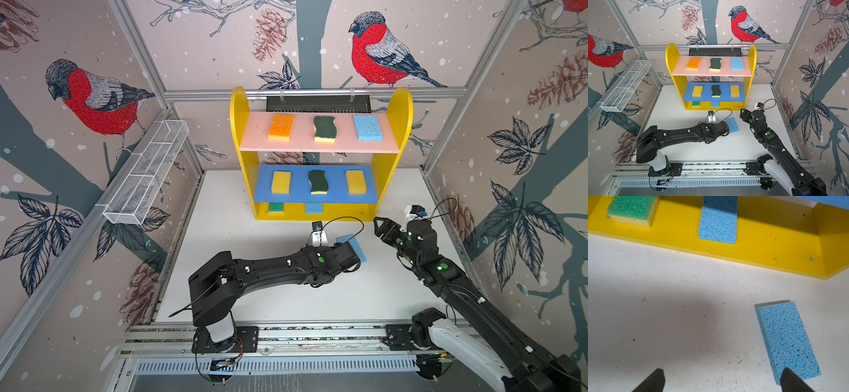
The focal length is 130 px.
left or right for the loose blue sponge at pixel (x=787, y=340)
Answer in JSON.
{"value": "right"}

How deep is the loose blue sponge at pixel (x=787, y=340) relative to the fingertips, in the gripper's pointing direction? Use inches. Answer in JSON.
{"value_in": 4.0}

